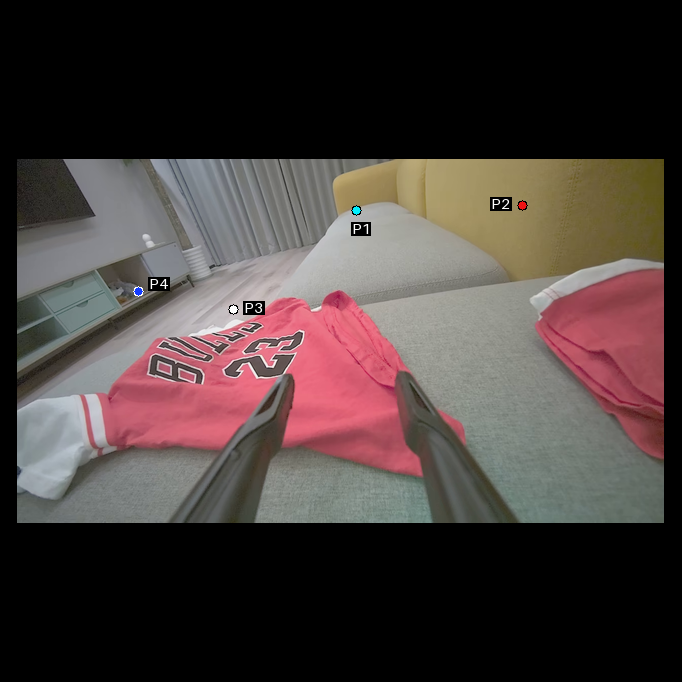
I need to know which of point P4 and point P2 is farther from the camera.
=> point P4
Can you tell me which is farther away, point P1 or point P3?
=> point P1
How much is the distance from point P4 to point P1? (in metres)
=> roughly 2.12 metres
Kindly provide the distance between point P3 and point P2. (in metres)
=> roughly 1.71 metres
